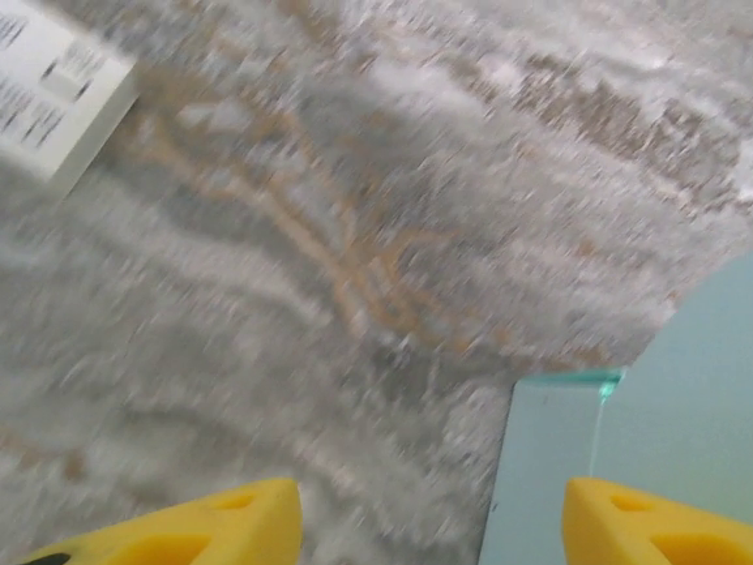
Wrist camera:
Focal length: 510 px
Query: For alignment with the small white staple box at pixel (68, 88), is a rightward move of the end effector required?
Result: No
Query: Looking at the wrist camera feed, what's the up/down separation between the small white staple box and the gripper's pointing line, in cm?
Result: up: 6.9
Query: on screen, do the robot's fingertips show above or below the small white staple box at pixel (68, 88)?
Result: Below
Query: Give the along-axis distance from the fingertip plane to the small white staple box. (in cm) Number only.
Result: 4.0
